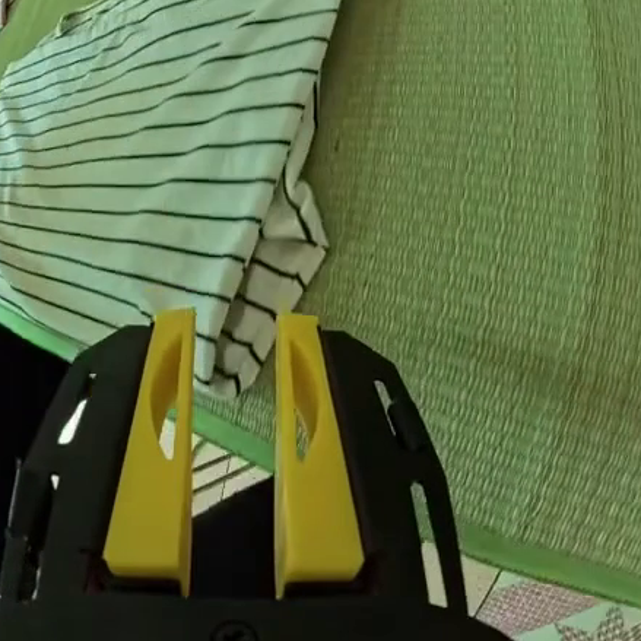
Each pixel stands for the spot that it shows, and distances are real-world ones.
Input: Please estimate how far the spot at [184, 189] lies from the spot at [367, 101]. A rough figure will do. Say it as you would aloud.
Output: fifteen centimetres
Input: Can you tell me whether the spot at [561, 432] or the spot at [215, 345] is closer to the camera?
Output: the spot at [561, 432]
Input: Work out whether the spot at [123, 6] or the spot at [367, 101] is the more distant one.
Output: the spot at [123, 6]
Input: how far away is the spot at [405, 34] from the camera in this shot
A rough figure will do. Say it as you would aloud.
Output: twenty-five centimetres
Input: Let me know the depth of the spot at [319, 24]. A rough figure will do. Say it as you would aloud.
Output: twenty-five centimetres
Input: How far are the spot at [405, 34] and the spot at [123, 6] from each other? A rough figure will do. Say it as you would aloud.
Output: thirty-eight centimetres
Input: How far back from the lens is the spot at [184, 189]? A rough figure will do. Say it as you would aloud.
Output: twenty-nine centimetres
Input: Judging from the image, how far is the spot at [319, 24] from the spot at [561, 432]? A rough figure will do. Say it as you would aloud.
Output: thirty centimetres
